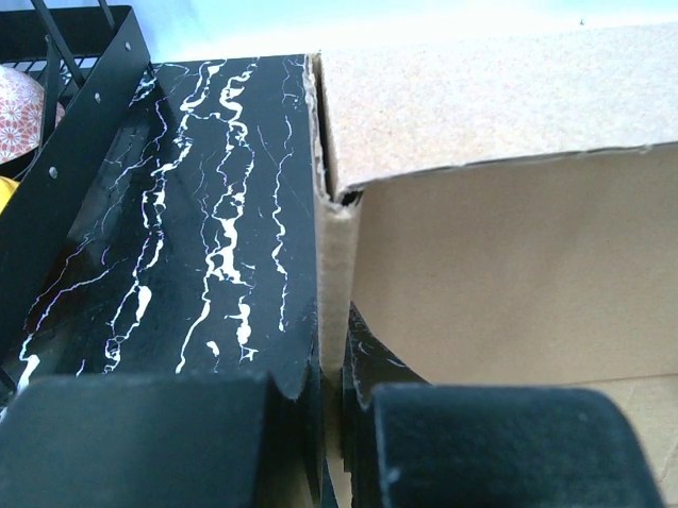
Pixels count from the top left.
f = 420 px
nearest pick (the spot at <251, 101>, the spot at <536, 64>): The spot at <536, 64>
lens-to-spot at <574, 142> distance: 7 centimeters
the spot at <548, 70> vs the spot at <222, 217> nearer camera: The spot at <548, 70>
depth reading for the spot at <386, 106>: 8 centimeters
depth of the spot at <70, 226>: 29 centimeters
